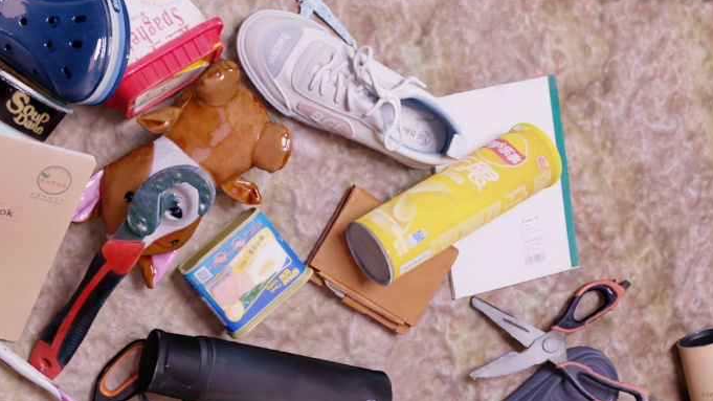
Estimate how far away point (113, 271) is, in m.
0.833
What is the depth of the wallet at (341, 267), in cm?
96.4
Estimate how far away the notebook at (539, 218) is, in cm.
99.8
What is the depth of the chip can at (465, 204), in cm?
92.8
